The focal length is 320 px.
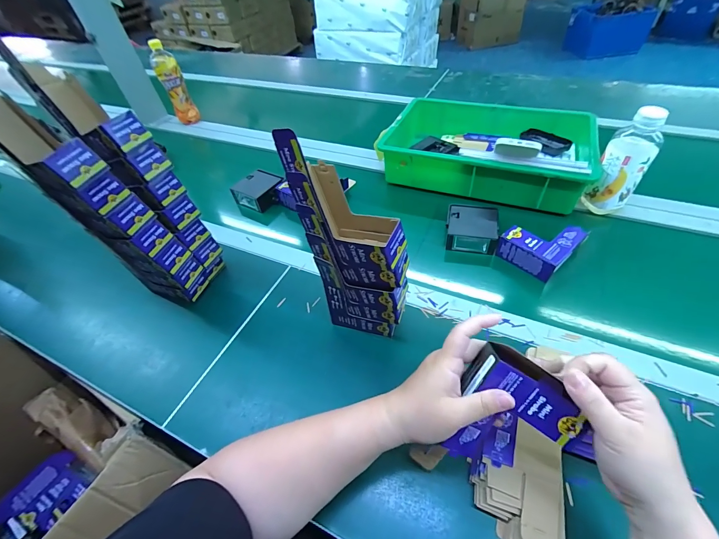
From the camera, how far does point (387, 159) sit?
0.686 metres

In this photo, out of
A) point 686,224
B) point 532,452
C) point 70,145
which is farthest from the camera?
point 686,224

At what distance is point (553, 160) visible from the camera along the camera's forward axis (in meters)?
0.559

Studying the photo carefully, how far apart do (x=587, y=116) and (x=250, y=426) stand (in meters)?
0.850

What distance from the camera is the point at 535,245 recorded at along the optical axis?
1.714 ft

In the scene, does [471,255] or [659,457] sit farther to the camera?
[471,255]

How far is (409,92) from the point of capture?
1149 millimetres

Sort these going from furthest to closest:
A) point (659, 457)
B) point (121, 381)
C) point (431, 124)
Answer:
point (431, 124)
point (121, 381)
point (659, 457)

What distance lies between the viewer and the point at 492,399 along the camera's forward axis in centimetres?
28.2

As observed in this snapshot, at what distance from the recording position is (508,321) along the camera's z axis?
0.476 metres

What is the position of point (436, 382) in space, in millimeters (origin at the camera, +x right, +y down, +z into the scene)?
(71, 102, 295)

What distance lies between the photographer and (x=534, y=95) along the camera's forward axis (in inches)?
38.56

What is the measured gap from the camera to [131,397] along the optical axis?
18.66 inches

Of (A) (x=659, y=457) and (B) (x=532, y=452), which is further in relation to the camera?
(B) (x=532, y=452)

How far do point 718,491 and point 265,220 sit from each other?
0.796 metres

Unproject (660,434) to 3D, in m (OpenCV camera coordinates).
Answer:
(0.229, 0.125, 0.240)

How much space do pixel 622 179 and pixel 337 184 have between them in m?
0.516

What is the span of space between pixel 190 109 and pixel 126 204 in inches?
30.18

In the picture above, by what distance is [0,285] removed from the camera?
622mm

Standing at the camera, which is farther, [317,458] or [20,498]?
[20,498]

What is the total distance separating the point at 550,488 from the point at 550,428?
0.272ft

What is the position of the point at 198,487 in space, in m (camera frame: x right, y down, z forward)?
(-0.148, 0.201, 0.306)

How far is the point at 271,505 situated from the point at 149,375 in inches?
11.24
